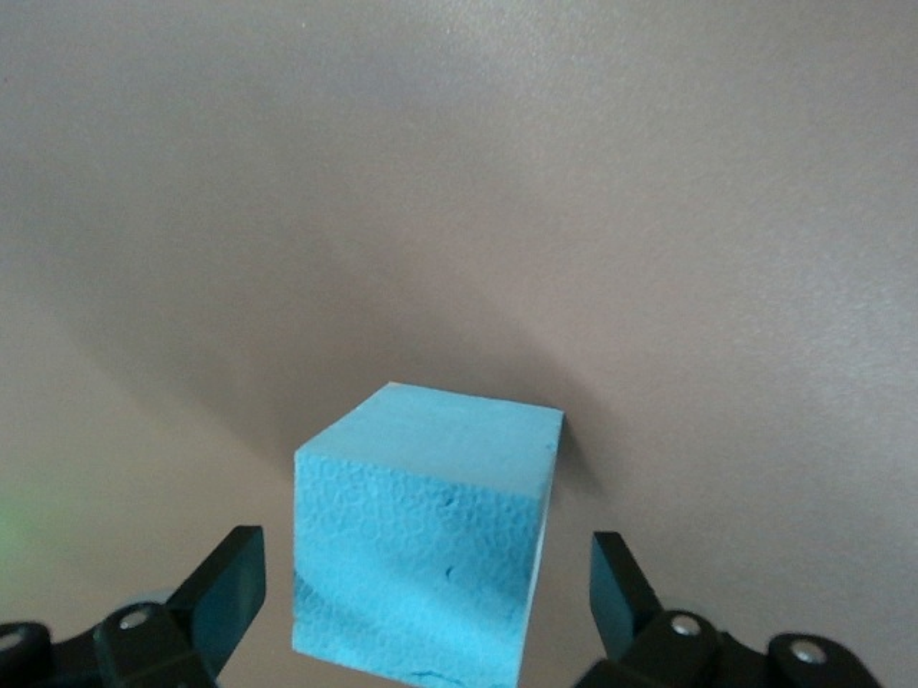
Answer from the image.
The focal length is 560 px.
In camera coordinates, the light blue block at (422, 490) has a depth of 0.12 metres.
